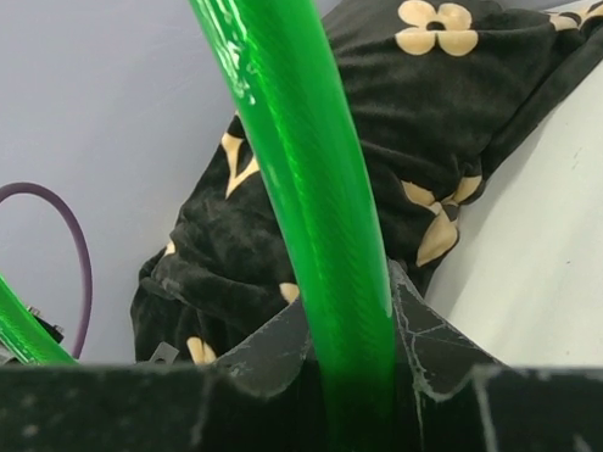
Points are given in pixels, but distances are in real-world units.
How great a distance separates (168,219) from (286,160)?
2.384 feet

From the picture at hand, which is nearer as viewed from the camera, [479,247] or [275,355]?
[275,355]

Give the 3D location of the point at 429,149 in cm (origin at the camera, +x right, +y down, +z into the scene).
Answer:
(14.0, -8.4, 55.9)

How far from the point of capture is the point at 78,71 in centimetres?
70.2

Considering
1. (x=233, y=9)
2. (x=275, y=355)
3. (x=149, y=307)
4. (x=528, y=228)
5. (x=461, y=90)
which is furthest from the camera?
(x=149, y=307)

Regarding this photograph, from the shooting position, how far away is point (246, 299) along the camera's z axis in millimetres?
547

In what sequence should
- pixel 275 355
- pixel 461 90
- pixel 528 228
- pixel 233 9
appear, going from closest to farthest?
1. pixel 233 9
2. pixel 275 355
3. pixel 528 228
4. pixel 461 90

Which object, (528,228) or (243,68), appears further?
(528,228)

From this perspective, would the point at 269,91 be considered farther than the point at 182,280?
No

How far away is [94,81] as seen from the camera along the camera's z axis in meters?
0.709

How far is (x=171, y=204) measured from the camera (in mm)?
768

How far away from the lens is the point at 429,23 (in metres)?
0.573

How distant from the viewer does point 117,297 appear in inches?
30.31

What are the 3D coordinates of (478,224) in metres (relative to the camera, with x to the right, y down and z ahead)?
(0.204, -0.001, 0.587)

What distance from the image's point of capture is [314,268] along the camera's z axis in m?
0.075

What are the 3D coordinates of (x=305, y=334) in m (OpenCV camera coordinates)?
(0.001, 0.019, 0.093)

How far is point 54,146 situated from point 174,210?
0.169 metres

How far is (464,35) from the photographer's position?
556 millimetres

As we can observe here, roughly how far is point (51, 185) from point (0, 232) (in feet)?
0.272

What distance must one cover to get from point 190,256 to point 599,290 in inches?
16.60

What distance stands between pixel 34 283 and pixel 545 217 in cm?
63.9

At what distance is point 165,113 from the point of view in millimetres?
743
